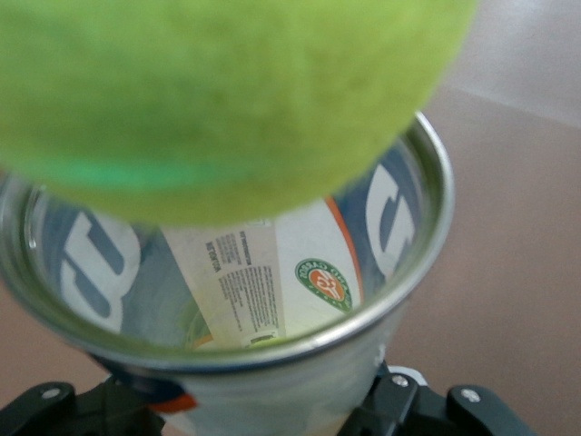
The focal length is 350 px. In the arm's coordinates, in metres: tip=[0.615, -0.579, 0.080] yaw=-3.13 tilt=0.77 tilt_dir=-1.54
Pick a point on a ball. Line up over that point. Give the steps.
Ball: pixel (226, 101)
Going straight down, the gripper lands at: (280, 393)
Error right in the picture ≈ -0.003 m
Error up in the picture ≈ 0.023 m
Picture right, in the arm's axes = (cos(yaw), sin(yaw)) = (cos(-3.13), sin(-3.13)) = (-1.000, -0.012)
Picture up, in the arm's axes = (-sin(yaw), cos(yaw)) = (0.012, -1.000)
Move = error right × picture right + error up × picture up = -0.003 × (-1.000, -0.012) + 0.023 × (0.012, -1.000) = (0.003, -0.023) m
New position = tip + move = (0.615, -0.579) + (0.003, -0.023) = (0.618, -0.602) m
Length of the move = √(0.003² + (-0.023)²) = 0.023 m
Lined up before moving (within 0.02 m)? 0.023 ≥ 0.02, so no
